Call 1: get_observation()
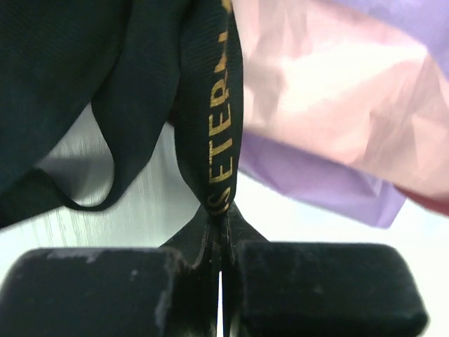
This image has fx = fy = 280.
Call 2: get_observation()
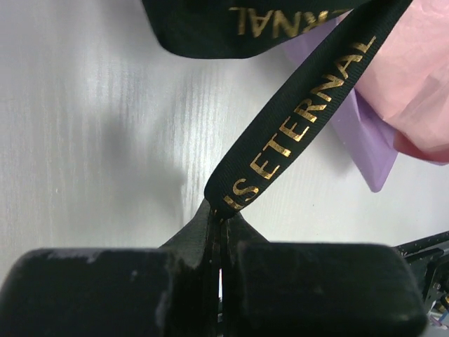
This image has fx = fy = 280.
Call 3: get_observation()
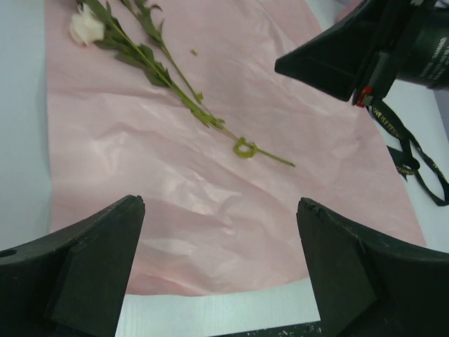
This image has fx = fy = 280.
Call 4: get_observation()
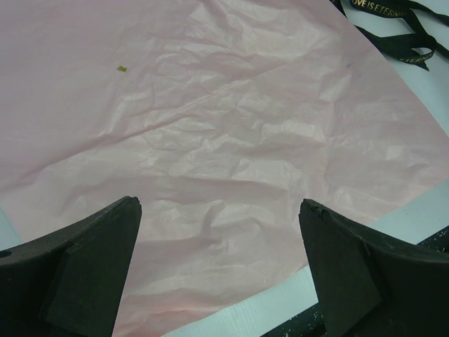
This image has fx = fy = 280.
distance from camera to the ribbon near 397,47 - 46.8 cm.
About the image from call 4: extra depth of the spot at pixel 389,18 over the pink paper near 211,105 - 9.5 cm.
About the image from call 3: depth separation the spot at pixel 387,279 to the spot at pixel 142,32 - 32.0 cm.
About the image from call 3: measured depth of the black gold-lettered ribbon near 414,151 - 64.1 cm.
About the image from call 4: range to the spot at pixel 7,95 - 35.3 cm.
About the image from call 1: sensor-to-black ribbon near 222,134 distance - 8.5 cm.
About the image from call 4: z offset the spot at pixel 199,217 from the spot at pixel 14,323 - 28.6 cm.
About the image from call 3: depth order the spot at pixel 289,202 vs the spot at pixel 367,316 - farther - The spot at pixel 289,202.
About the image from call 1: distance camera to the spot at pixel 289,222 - 17.1 cm.
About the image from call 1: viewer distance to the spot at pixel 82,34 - 8.2 cm.
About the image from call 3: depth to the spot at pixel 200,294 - 32.3 cm.
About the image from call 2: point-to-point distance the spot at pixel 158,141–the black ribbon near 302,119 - 8.8 cm.
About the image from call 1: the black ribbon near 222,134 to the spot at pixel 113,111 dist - 4.6 cm.
